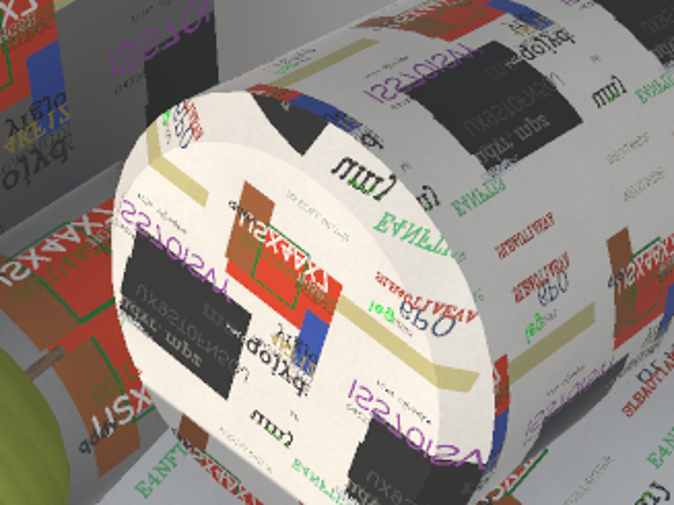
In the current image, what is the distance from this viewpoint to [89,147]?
0.522 m

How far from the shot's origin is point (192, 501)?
0.369 meters

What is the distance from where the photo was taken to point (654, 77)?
1.045 feet

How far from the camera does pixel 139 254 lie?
1.025ft

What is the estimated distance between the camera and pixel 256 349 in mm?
302

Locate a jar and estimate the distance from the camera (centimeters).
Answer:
[485,209], 28.2 centimeters
